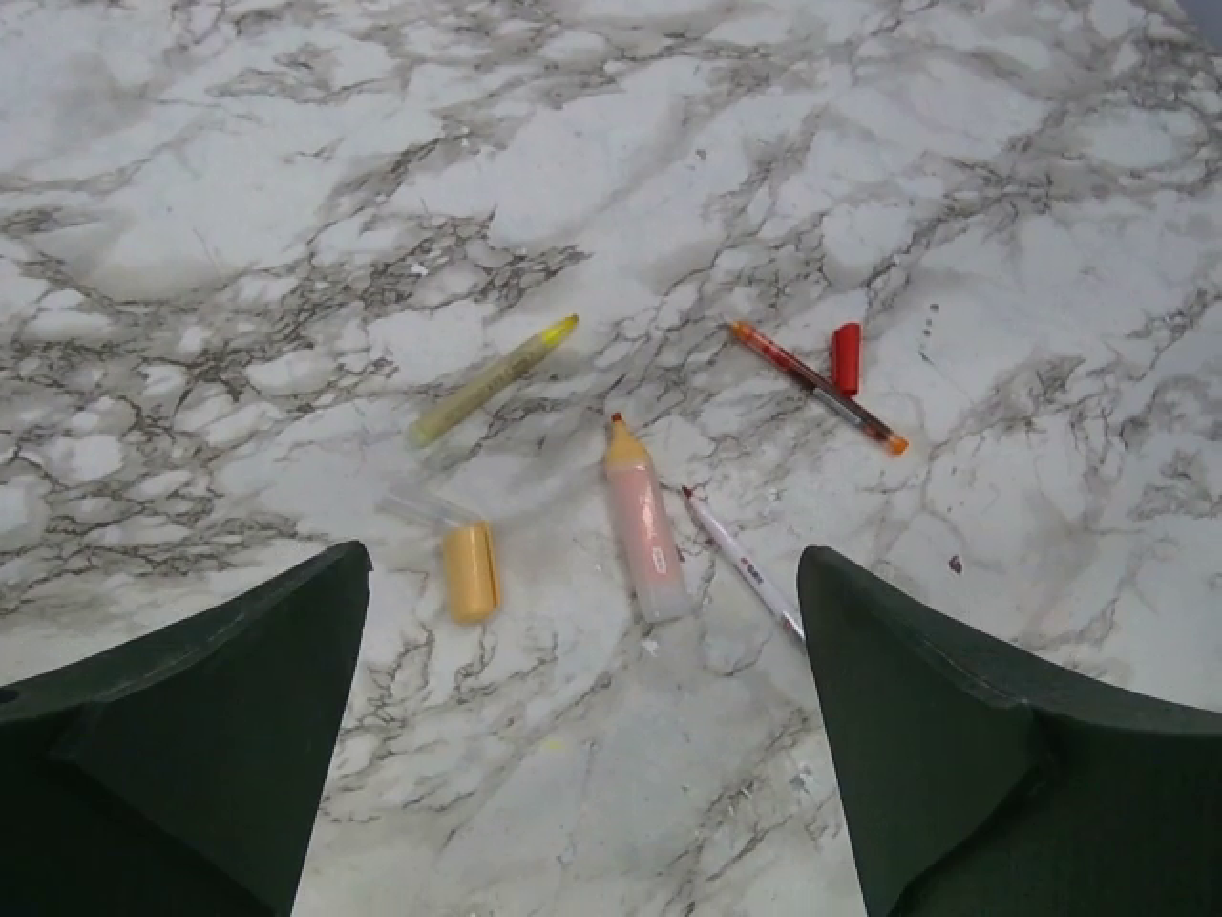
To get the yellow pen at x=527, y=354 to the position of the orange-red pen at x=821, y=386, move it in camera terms 15.5 centimeters right, 1.3 centimeters down and 3.1 centimeters forward.
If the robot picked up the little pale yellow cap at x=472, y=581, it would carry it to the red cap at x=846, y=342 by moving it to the right in the frame.
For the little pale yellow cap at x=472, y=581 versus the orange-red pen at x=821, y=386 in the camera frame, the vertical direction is down.
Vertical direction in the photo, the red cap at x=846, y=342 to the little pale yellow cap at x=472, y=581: down.
